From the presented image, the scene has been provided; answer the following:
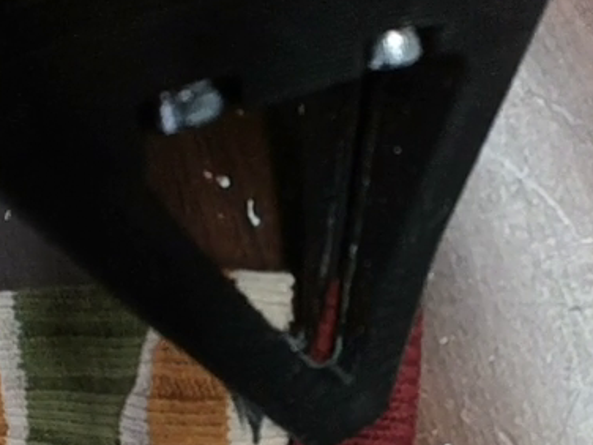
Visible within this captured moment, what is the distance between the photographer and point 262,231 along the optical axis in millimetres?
104

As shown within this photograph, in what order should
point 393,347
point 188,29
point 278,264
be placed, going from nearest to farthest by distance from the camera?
1. point 188,29
2. point 393,347
3. point 278,264

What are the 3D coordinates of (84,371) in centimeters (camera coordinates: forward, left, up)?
(9.9, 4.3, -2.9)

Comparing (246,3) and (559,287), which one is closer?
(246,3)

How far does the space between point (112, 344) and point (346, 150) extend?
60 millimetres

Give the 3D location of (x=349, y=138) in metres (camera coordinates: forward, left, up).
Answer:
(0.074, -0.007, 0.012)

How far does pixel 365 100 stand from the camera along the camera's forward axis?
0.221 ft

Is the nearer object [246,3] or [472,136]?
[246,3]

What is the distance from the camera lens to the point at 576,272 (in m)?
0.09

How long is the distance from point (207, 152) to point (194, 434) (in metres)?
0.06

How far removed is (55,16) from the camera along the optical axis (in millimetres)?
31

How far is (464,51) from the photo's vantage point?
0.05 metres

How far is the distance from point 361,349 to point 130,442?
51 millimetres

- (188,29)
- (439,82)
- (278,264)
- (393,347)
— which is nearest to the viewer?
(188,29)

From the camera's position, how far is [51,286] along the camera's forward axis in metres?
0.10

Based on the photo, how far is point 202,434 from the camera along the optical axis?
89 mm

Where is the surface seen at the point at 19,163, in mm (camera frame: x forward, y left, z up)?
(35, 20, 5)

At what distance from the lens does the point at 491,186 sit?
3.91 inches

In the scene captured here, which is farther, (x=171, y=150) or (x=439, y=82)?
(x=171, y=150)

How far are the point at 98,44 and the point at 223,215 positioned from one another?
7.3 cm

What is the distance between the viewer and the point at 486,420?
92 millimetres

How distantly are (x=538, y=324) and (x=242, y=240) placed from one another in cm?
6.0

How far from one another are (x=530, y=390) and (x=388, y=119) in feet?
0.21
